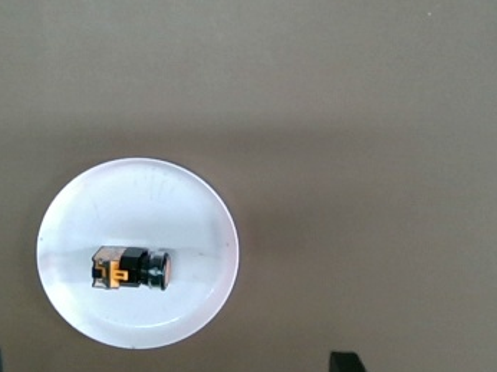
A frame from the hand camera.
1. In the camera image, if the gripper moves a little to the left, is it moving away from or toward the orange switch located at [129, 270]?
toward
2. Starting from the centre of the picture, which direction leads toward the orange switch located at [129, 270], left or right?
left
